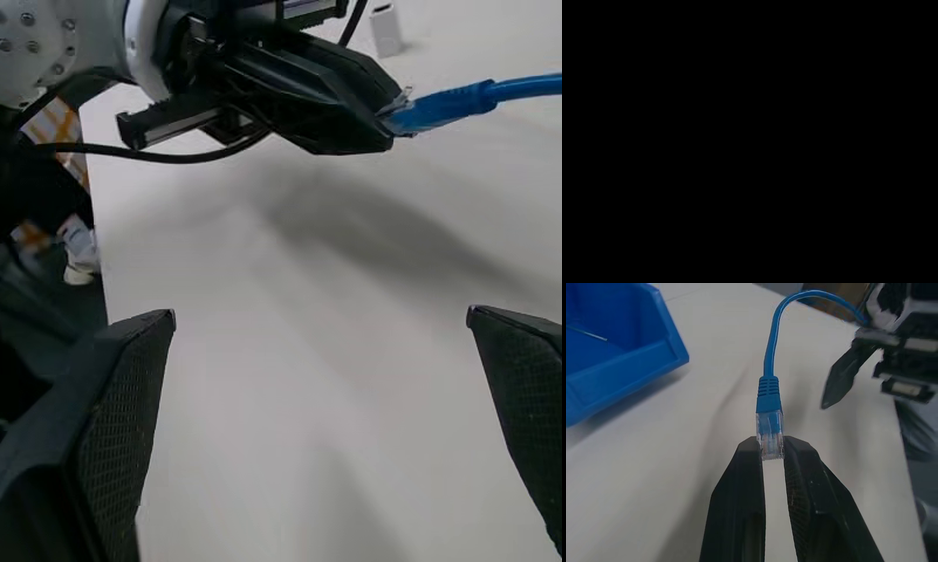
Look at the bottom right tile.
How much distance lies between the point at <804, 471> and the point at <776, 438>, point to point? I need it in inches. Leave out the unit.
1.0
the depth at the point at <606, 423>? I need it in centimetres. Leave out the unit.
18.2
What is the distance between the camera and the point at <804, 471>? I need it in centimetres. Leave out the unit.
6.9
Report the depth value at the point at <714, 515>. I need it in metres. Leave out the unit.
0.061
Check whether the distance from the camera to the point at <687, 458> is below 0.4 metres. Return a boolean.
True
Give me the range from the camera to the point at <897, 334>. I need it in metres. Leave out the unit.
0.163
